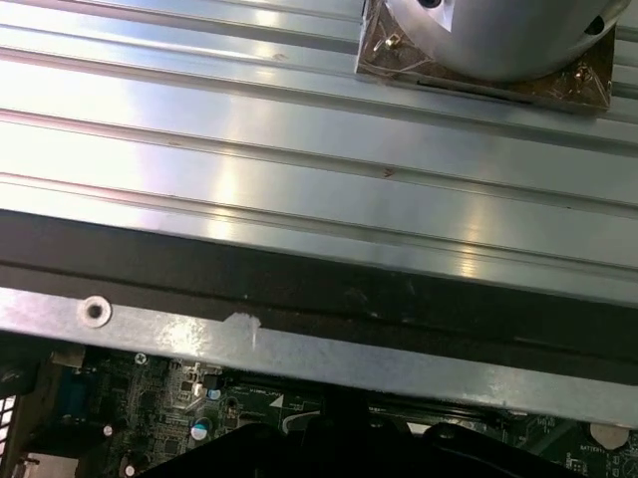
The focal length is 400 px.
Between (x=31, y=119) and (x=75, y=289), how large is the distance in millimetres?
243

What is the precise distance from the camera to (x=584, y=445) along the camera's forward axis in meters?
0.202

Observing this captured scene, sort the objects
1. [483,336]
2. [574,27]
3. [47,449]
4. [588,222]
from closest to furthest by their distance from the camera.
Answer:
[483,336]
[47,449]
[574,27]
[588,222]

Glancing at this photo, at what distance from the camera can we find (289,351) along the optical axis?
0.198ft

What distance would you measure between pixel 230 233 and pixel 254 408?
3.90 inches

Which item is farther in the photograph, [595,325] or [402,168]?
[402,168]

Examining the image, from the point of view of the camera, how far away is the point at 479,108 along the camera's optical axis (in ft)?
0.823

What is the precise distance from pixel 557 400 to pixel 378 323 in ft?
0.100

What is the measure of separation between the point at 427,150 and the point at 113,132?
0.644 feet

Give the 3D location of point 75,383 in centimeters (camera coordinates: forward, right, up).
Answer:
(19.4, -12.0, -7.0)

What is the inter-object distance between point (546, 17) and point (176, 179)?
0.724 ft

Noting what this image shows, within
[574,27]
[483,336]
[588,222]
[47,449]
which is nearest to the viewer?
[483,336]

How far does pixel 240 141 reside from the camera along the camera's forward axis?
0.244 metres

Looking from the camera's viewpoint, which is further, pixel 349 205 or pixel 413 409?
pixel 349 205

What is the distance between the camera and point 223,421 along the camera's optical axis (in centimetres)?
20.0

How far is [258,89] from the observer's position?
25.0 centimetres

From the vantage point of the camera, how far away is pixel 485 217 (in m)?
0.243

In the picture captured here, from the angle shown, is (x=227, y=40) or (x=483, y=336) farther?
(x=227, y=40)

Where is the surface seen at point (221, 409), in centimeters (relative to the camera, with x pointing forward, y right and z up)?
(20.1, -4.8, -8.5)

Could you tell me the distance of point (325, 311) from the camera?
0.199 feet

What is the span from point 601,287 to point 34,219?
0.917 ft

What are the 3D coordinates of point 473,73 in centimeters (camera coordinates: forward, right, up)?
(24.1, 9.6, 10.5)

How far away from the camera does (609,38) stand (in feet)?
0.823
